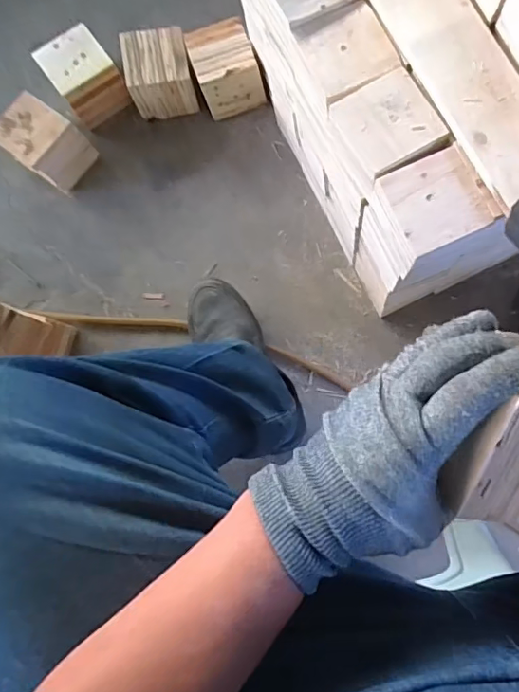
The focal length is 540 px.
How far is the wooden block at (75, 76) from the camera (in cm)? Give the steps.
Endpoints: (55, 36), (113, 115)
True span ~ 15.7 cm
Apparent span = sqrt((113 - 55)**2 + (115 - 36)**2) = 98 px
Depth = focal length * true span / apparent span = 540 * 15.7 / 98 = 86.5 cm
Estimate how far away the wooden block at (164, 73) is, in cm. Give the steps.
Endpoints: (148, 29), (168, 119)
True span ~ 14.9 cm
Apparent span = sqrt((168 - 148)**2 + (119 - 29)**2) = 92 px
Depth = focal length * true span / apparent span = 540 * 14.9 / 92 = 87.5 cm
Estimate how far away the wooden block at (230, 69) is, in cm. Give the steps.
Endpoints: (211, 24), (242, 113)
True span ~ 15.2 cm
Apparent span = sqrt((242 - 211)**2 + (113 - 24)**2) = 94 px
Depth = focal length * true span / apparent span = 540 * 15.2 / 94 = 87.3 cm
